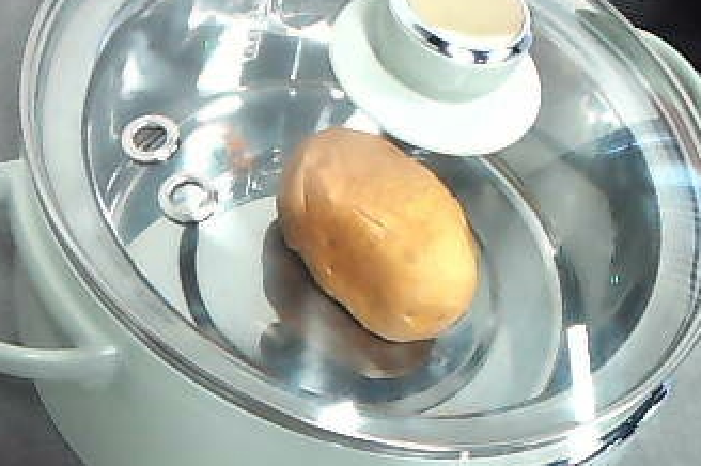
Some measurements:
<question>Before I pick it up, is the brown-orange potato at 379,229 wider than 0.03 meters? Reply YES or NO.</question>
<answer>YES</answer>
<question>Give the true size of the brown-orange potato at 379,229 along its longest axis. Tell me briefly.</question>
<answer>About 0.091 meters.</answer>
<question>Give the depth of the brown-orange potato at 379,229 relative to the camera. Tell me briefly.</question>
<answer>Estimated at 0.358 meters.</answer>
